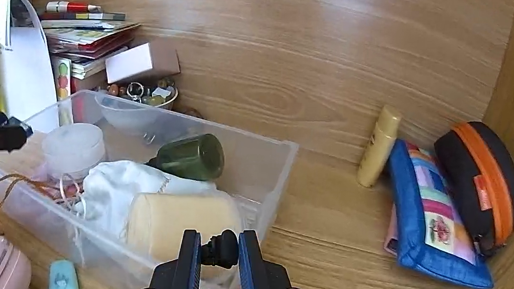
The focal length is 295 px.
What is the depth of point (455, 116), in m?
0.286
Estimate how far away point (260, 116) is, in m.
0.393
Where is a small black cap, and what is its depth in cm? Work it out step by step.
Location: (219, 249)
Opposite edges: (219, 234), (219, 267)
Span in the image = 267 − 234 = 33 px
Actual span ≈ 1.4 cm
Distance = focal length × actual span / span in the image = 295 × 1.4 / 33 = 12.5 cm
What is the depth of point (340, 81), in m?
0.332
